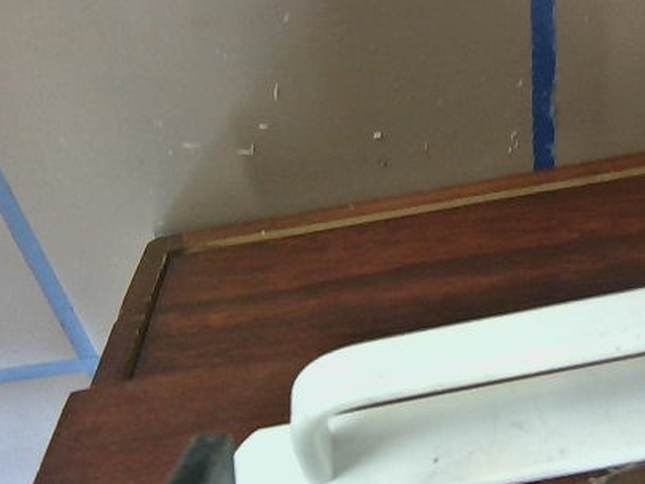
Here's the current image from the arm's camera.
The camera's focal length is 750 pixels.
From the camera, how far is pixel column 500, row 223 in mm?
301 mm.

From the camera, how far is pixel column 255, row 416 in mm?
230 mm.

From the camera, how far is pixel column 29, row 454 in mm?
451 mm.

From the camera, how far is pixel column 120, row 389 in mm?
250 mm.

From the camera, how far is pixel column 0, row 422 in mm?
435 mm.

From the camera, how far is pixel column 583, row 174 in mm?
313 mm.

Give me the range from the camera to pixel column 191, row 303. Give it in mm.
307 mm.

